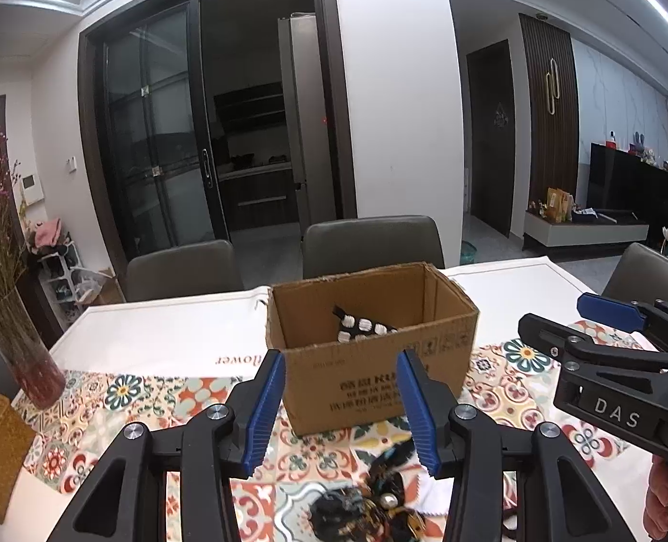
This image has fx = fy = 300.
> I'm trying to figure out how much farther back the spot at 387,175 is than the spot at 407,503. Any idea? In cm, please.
Roughly 116.8 cm farther from the camera.
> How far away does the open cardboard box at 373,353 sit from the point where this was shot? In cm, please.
Somewhere near 28.8 cm.
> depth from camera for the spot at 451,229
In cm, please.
The camera is 154.3 cm from the spot at 451,229.
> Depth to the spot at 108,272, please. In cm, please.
Roughly 152.7 cm from the viewpoint.
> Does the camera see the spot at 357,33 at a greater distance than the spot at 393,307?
Yes
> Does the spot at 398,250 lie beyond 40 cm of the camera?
Yes
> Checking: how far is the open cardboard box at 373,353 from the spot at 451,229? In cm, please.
Estimated: 143.3 cm.
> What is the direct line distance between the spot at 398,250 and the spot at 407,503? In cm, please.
Somewhere around 61.9 cm.
